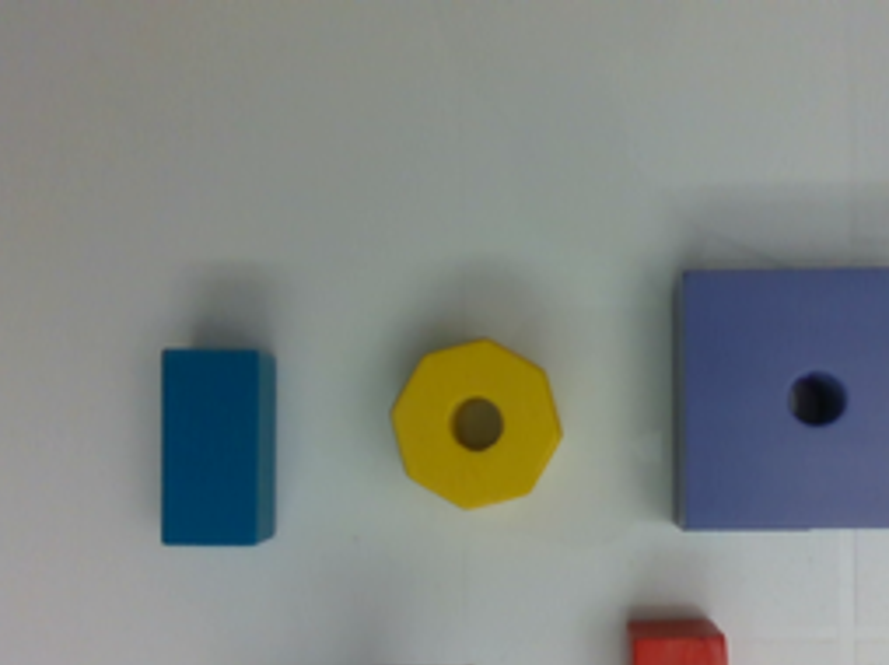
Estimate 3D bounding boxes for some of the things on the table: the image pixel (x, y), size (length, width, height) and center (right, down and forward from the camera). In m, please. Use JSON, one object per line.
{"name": "yellow heptagonal block", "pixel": [477, 425], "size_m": [0.048, 0.048, 0.030], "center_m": [0.011, 0.029, 0.337]}

